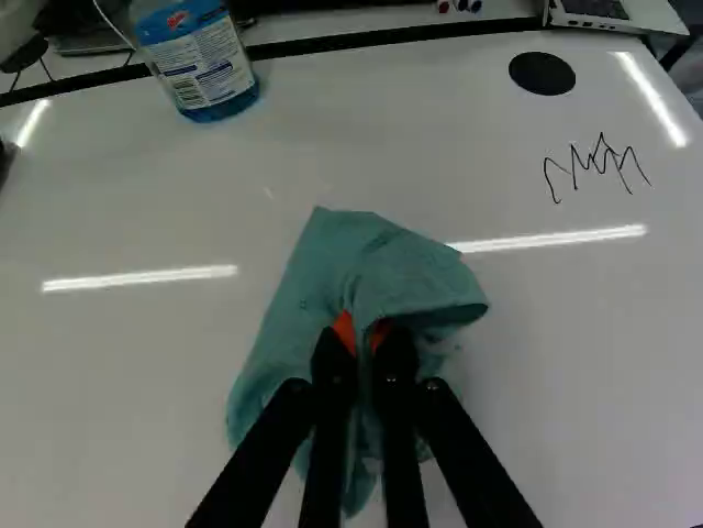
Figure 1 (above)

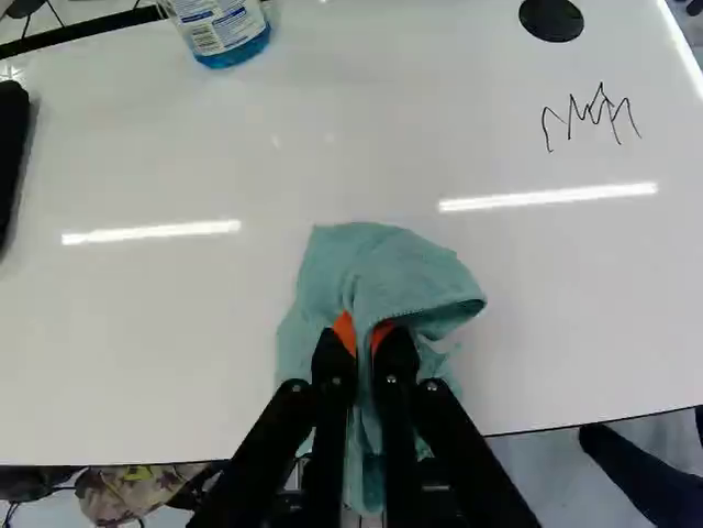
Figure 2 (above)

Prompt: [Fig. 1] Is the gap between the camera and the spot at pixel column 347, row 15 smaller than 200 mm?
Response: no

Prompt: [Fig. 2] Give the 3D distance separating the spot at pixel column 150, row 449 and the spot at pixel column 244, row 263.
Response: 200 mm

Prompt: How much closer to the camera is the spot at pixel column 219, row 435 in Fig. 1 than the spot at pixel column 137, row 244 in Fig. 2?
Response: 97 mm

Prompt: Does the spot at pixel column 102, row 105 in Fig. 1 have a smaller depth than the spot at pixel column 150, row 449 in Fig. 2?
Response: no

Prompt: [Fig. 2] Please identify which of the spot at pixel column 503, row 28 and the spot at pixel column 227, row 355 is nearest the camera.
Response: the spot at pixel column 227, row 355

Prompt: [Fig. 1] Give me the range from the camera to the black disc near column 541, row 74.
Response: 356 mm

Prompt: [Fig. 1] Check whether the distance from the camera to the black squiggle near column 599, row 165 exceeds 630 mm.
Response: no

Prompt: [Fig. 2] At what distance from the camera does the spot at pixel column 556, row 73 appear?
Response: 333 mm

